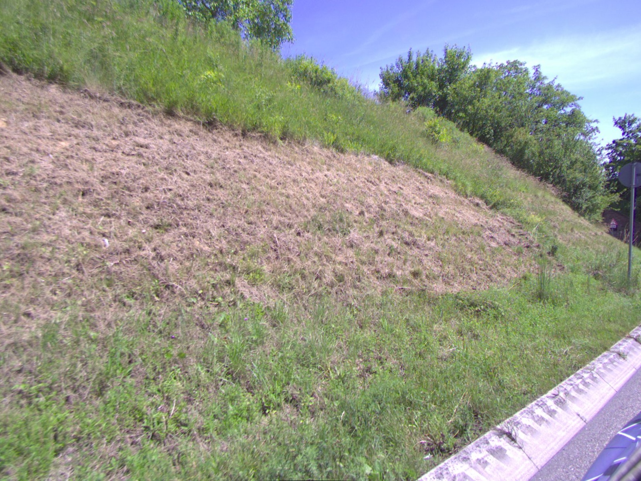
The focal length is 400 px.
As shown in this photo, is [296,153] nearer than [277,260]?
No

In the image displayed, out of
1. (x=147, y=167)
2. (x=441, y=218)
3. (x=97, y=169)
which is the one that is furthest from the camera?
(x=441, y=218)

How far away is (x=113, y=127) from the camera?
17.2 feet

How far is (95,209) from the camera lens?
391 cm

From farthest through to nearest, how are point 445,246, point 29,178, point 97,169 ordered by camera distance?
point 445,246 → point 97,169 → point 29,178

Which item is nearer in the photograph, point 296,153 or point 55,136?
point 55,136

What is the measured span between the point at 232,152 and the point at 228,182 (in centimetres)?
106

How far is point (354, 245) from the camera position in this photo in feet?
18.9

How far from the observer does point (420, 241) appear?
691cm

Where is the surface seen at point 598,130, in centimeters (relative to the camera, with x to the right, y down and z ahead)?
(2212, -842, 3212)

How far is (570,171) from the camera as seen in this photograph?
918 inches

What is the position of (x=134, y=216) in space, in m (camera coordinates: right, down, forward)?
(-1.94, -0.24, 4.10)

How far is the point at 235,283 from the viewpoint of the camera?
13.1 ft

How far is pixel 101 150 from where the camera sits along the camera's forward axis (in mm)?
4808

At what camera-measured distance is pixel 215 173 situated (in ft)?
18.3

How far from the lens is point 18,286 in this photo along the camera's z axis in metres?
2.87

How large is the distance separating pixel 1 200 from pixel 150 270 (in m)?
1.39

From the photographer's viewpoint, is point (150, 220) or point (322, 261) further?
point (322, 261)

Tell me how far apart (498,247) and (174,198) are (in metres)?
6.59

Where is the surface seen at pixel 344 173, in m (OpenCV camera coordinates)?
(0.47, -1.28, 7.95)

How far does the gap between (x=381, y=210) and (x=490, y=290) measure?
2293mm

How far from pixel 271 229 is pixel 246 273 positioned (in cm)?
100

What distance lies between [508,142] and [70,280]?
29.3 metres
